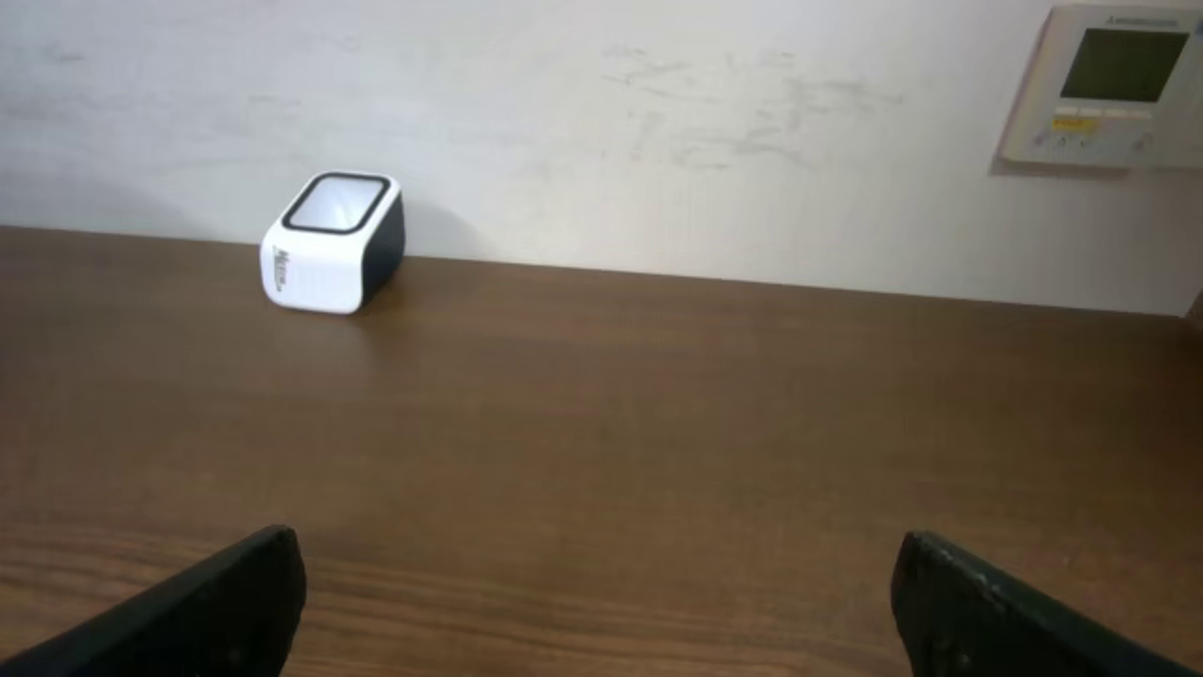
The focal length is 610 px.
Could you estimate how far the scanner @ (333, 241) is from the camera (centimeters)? 49.9 centimeters.
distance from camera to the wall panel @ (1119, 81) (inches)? 20.2 inches.
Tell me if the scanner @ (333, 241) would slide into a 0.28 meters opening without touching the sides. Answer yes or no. Yes.
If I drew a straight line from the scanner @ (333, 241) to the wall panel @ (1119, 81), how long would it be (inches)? 26.5 inches.
